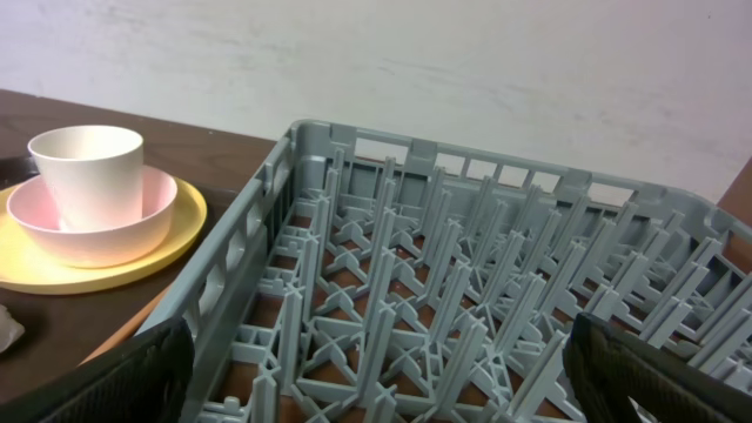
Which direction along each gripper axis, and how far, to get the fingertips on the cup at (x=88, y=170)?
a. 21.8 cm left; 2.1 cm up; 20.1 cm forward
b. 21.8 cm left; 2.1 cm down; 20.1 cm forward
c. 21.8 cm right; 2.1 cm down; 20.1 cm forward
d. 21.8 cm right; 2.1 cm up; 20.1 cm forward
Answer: b. 21.8 cm left; 2.1 cm down; 20.1 cm forward
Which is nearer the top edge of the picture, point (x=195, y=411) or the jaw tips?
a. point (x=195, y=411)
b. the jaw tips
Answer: b. the jaw tips
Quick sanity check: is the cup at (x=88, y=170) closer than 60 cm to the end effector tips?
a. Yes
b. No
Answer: a. Yes
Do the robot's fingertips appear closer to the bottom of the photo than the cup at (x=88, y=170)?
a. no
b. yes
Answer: b. yes
